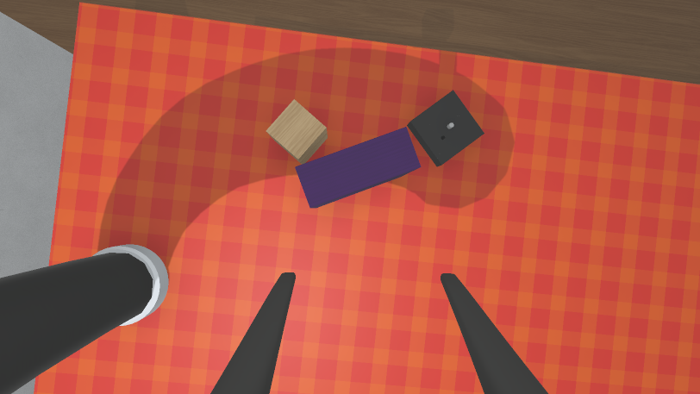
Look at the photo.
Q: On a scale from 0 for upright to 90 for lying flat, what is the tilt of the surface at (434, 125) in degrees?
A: 90
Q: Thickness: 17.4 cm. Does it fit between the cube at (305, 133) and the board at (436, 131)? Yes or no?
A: No
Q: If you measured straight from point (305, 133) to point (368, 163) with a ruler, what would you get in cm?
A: 8.6
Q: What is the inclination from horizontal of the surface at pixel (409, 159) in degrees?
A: 0
